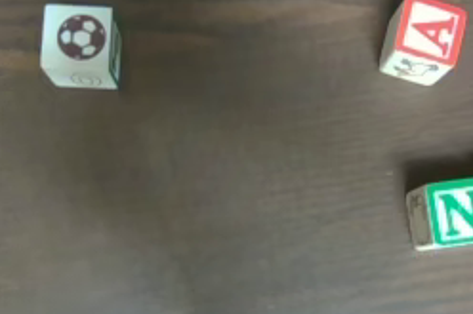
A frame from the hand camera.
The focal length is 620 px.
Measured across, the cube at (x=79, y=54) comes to 3.4 centimeters.
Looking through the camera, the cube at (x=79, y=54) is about 27.6 centimeters away.
